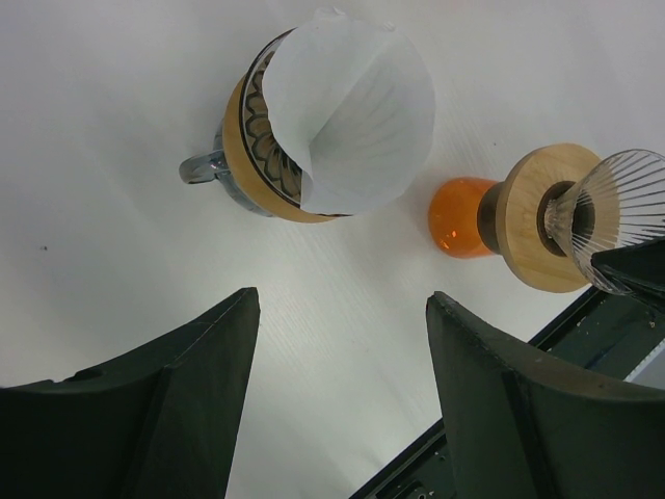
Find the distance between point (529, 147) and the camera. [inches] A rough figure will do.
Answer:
Maybe 19in.
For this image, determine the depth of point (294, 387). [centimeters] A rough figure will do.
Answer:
Roughly 41cm from the viewpoint.
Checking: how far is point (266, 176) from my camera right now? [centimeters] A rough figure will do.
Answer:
23cm or so.
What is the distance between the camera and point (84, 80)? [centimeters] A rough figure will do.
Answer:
I'd say 33cm.
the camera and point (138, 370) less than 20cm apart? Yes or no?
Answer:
yes
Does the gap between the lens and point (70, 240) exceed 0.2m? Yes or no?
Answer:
yes
